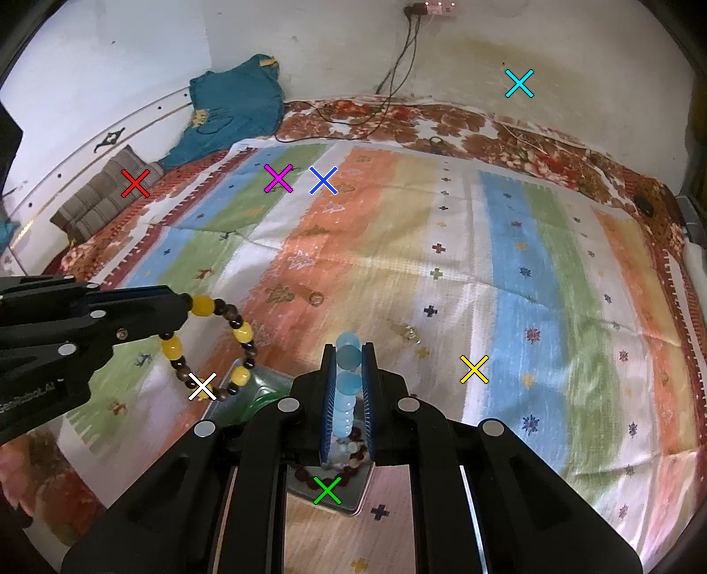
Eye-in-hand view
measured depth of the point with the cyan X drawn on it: 563 mm.
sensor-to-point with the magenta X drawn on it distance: 545 mm.
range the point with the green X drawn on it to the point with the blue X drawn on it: 519 mm.
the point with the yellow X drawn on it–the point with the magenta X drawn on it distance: 524 mm.
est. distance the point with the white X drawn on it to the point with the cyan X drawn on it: 1054 mm.
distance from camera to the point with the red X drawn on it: 578 mm.
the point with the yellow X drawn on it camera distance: 262 mm.
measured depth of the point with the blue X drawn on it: 521 mm.
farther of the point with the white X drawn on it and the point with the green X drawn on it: The point with the green X drawn on it.
